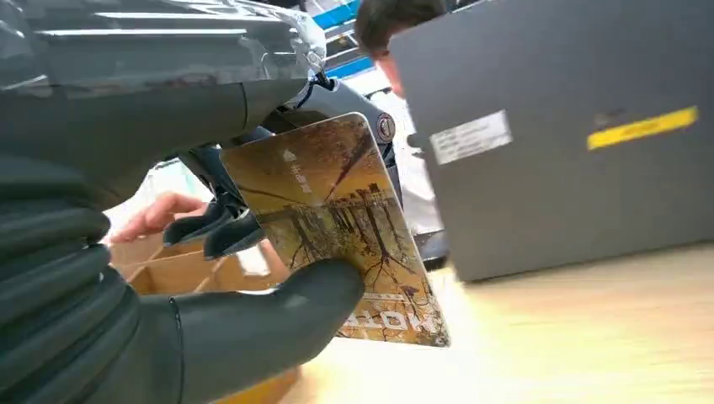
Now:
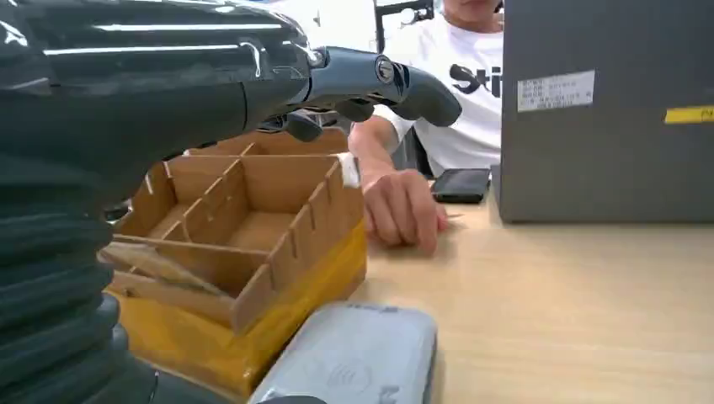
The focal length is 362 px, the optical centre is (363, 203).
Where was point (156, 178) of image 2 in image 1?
hidden
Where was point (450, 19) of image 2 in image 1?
[399, 92]
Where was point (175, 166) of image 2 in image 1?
hidden
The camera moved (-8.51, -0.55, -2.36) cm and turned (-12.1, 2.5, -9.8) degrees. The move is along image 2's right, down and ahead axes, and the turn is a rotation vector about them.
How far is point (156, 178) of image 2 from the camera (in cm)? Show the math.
Match in image 1: hidden, so can't triangulate
Depth ≈ 33.6 cm
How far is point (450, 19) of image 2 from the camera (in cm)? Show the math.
Match in image 1: (399, 92)
Lens distortion: small
Corrected for the turn = (399, 92) rotated by (12.1, -2.5, 9.8) degrees = (413, 10)
Shift in x = 413 - 450 = -37 px
Pixels from centre = 413 - 363 = 50 px
Depth = (focal length * move right - pixels from centre * move ahead) / shift = (362 * (-8.51) - 50 * (-2.36)) / (-37) = (-3080.62 - (-118)) / (-37) = -2962.62 / (-37) = 80.1 cm
